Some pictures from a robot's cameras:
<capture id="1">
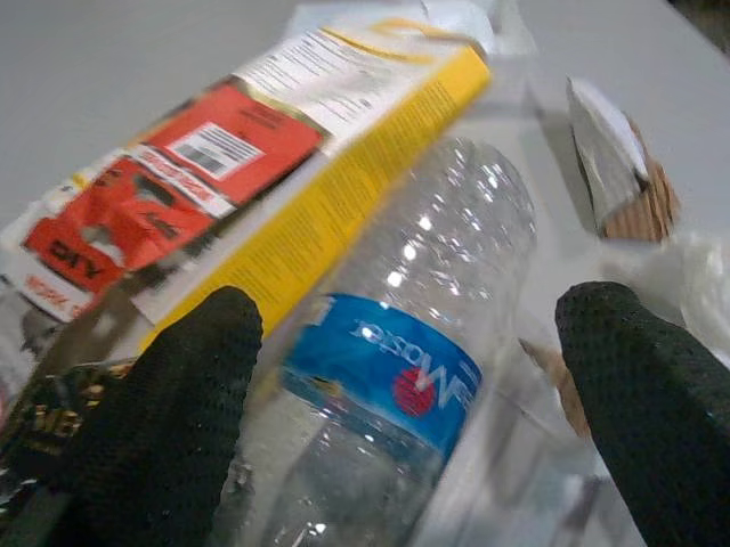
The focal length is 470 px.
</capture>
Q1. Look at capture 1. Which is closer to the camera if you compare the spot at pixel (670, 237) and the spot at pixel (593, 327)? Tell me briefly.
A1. Looks like the spot at pixel (593, 327).

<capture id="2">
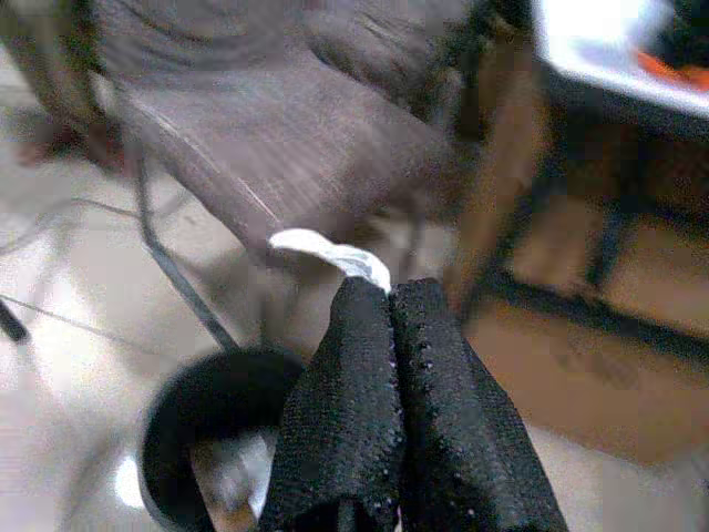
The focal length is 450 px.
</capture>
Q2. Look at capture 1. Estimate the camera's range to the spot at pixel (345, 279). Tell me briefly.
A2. 0.120 meters or so.

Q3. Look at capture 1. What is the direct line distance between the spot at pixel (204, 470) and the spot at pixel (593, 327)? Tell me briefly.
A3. 0.069 meters or so.

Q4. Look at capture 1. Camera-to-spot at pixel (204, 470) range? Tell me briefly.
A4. Approximately 0.070 meters.

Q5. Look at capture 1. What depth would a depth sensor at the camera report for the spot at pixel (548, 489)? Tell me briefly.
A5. It's roughly 0.123 meters from the lens.

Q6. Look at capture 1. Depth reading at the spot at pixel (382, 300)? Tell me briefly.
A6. About 0.111 meters.

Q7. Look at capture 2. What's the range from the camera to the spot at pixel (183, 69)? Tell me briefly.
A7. Close to 0.731 meters.

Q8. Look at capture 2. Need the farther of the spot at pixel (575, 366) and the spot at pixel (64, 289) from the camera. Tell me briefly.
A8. The spot at pixel (64, 289) is further away.

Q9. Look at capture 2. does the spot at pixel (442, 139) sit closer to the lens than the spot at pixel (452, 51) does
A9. Yes.

